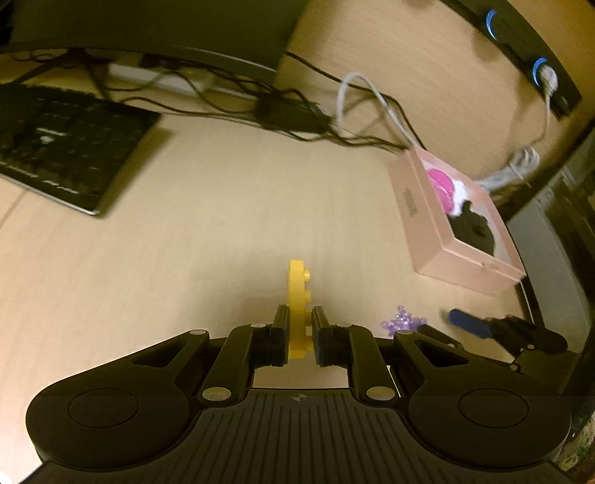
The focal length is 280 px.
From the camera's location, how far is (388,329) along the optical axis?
9.86 inches

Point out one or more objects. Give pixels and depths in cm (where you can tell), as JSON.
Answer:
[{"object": "yellow studded brick plate", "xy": [298, 294], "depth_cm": 14.4}, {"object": "black keyboard", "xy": [63, 149]}, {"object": "white cable", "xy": [391, 112]}, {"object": "shallow pink box", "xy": [439, 238], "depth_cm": 28.7}]

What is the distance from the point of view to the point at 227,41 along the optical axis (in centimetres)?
23.0

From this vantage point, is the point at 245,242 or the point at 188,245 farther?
the point at 245,242

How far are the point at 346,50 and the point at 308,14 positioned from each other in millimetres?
83

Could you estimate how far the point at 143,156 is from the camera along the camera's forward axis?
0.833 feet

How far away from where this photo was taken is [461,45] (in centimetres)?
30.2

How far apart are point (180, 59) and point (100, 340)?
0.289 meters

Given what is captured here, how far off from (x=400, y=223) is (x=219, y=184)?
236mm

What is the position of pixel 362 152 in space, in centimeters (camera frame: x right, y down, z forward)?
(10.5, -15.4, 43.2)

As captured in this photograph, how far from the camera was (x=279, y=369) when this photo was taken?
19.2 centimetres

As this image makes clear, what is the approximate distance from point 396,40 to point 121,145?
39.9 centimetres

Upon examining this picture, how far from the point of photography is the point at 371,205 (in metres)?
0.355

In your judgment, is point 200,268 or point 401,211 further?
point 401,211

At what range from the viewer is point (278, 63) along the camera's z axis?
0.252 m

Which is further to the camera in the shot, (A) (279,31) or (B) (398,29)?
(B) (398,29)

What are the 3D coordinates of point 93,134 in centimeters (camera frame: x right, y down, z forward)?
(-19.2, -10.5, 19.3)

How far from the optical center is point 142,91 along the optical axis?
31.6cm
